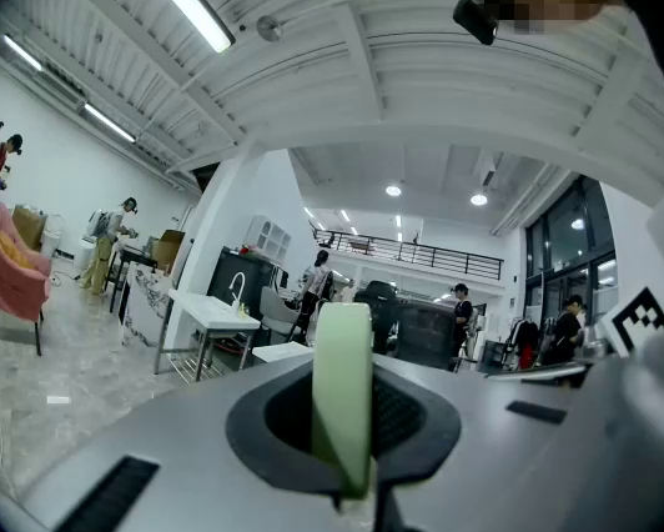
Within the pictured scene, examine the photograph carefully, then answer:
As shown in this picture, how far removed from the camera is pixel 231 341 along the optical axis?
68.08 inches

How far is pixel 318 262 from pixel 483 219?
6.67 m

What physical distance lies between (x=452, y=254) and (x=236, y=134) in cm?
705.0

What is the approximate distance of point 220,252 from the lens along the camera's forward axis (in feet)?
6.27

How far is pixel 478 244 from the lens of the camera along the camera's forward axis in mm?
5836

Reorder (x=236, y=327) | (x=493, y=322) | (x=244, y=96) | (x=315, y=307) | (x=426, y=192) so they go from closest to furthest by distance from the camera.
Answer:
(x=236, y=327)
(x=244, y=96)
(x=315, y=307)
(x=493, y=322)
(x=426, y=192)

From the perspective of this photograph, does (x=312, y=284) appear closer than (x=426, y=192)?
Yes

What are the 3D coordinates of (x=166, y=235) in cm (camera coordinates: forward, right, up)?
(214.6, -232.6, 41.0)

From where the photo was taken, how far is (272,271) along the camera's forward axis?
212.0 cm

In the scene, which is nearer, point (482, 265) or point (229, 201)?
point (229, 201)

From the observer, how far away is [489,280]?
5.25m

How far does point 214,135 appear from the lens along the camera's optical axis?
226.7cm

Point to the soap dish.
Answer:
(343, 389)

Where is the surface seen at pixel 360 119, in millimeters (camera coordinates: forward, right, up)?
(1440, 252, 1340)

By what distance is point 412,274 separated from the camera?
20.728 ft

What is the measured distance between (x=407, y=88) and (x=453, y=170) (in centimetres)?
528.7

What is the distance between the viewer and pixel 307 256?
5.38 meters

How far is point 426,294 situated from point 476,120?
615.8 centimetres
